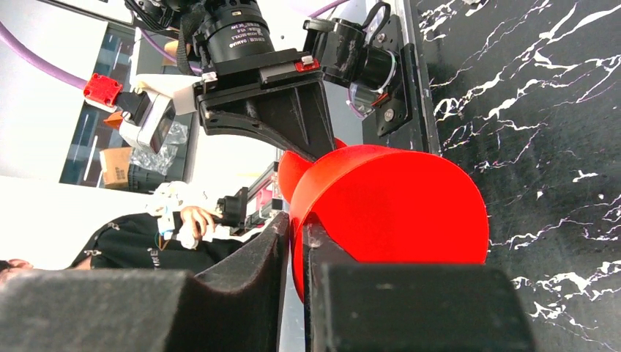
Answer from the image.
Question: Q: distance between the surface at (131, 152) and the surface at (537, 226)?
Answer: 2.417 meters.

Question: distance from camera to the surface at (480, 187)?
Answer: 0.328 meters.

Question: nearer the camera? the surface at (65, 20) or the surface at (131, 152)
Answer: The surface at (131, 152).

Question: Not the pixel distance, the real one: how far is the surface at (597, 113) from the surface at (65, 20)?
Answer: 3.550 meters.

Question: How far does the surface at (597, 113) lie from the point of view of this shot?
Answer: 0.247 meters.

